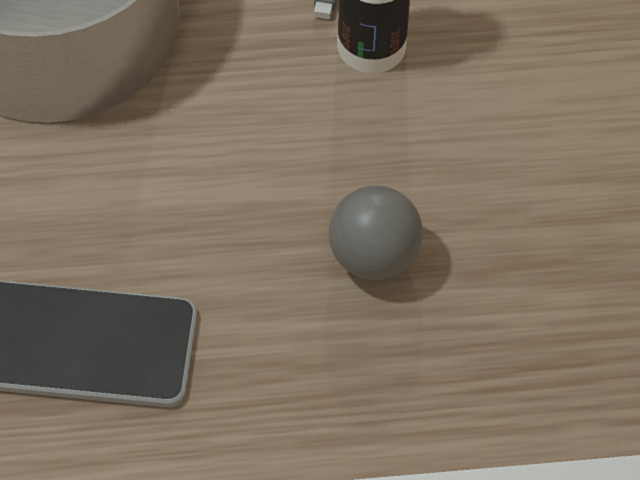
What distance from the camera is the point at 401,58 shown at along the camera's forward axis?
141.2 centimetres

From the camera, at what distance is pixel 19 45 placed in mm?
1308

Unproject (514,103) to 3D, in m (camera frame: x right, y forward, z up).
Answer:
(0.124, 1.397, 0.087)

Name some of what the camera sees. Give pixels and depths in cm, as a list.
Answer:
- ball (375, 232): 128.5 cm

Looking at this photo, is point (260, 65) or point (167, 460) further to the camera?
point (260, 65)

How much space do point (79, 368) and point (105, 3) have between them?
0.268 meters

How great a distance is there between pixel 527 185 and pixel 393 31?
128mm

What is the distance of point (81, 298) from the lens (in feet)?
4.298

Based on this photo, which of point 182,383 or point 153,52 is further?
point 153,52

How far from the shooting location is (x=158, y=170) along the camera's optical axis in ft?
4.485

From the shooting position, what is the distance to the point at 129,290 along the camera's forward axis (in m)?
1.323

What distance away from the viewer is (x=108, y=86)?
53.79 inches

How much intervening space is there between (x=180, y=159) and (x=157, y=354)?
0.143 metres

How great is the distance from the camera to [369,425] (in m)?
1.279

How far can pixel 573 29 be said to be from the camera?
4.685 feet

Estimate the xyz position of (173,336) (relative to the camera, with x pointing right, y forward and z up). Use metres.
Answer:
(-0.087, 1.298, -0.057)

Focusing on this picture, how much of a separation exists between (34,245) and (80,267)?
0.107 ft
